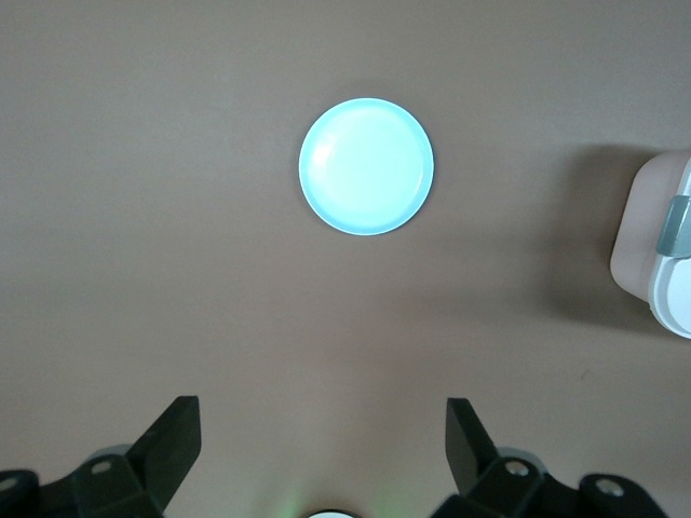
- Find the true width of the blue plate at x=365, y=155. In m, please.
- 0.185 m.
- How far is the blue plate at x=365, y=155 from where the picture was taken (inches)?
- 22.9 in.
